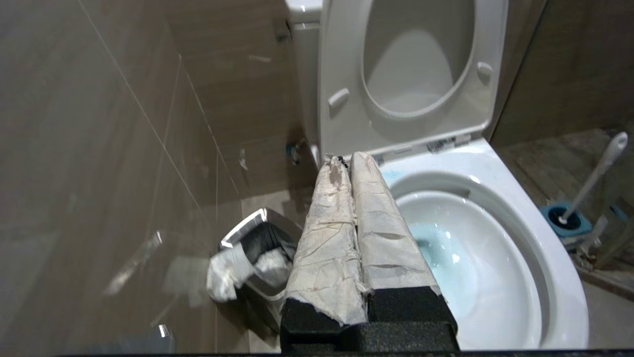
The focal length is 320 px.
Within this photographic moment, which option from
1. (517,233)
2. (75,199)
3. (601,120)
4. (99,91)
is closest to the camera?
(75,199)

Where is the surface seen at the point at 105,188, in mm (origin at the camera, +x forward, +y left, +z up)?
(361, 242, -5)

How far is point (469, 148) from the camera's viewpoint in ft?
2.445

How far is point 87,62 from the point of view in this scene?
0.374 m

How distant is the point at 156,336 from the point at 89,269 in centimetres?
15.8

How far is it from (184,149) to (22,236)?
0.469 metres

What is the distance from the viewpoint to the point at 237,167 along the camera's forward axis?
1.091 metres

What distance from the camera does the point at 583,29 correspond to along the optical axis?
3.158 ft

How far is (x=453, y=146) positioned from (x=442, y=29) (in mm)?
264

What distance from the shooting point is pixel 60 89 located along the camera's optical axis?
31.3 centimetres

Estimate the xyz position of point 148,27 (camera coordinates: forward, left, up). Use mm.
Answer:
(599, 321, 296)

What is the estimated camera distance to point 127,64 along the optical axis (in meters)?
0.482

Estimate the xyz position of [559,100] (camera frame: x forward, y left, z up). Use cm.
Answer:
(115.6, -87.7, 30.1)

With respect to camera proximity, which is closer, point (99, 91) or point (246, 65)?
point (99, 91)

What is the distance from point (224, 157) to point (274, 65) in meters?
0.350

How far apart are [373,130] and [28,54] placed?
0.528 meters

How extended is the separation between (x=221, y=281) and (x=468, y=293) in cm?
51.8

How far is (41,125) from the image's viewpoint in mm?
277

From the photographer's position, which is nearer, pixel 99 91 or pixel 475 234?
pixel 99 91

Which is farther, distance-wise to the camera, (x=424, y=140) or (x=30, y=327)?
(x=424, y=140)

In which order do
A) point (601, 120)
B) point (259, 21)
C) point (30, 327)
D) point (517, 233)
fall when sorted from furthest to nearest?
1. point (601, 120)
2. point (259, 21)
3. point (517, 233)
4. point (30, 327)

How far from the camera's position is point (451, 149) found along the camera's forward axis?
2.424 feet

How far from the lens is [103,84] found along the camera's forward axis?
39.9cm
